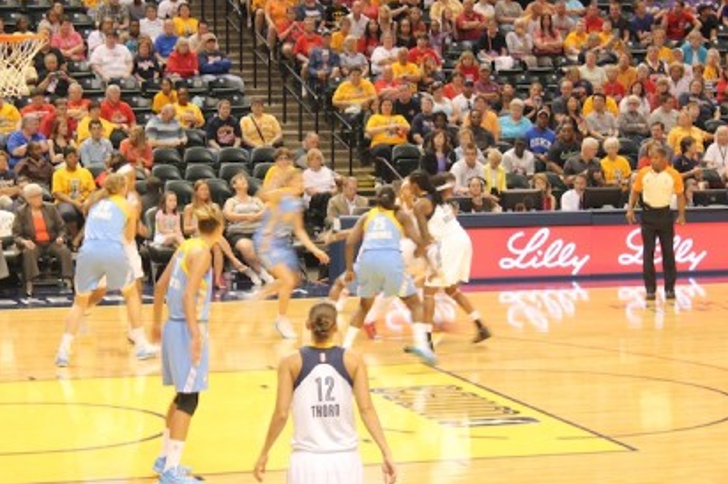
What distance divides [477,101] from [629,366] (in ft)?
28.8

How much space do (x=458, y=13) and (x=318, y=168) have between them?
6.02 meters

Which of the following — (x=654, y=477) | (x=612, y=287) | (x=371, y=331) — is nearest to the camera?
(x=654, y=477)

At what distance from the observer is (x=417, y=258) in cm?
1622

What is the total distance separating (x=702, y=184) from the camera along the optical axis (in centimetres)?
2419

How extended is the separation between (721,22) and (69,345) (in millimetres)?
17938

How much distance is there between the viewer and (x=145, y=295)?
21.1 meters

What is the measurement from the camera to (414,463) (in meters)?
12.1

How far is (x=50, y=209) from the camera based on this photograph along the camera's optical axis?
20678 mm

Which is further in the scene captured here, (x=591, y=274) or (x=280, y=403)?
(x=591, y=274)

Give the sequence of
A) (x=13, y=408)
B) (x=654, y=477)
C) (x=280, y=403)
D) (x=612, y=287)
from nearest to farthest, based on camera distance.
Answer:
(x=280, y=403), (x=654, y=477), (x=13, y=408), (x=612, y=287)

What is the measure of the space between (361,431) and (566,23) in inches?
641

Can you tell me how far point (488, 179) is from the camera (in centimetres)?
2307

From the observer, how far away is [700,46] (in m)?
28.6

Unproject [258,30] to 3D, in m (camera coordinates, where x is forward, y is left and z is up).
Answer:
(26.89, 1.68, 3.37)

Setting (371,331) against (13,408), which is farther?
(371,331)

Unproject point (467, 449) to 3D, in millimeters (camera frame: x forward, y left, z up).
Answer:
(12489, -766, -1539)

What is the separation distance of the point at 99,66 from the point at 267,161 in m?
3.24

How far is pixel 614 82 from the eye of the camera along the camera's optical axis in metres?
26.8

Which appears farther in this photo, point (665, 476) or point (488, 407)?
point (488, 407)

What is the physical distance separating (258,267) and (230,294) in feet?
2.11

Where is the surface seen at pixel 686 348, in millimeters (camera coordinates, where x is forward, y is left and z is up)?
(17047, -3251, -1078)

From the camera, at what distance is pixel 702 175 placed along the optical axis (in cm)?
2434
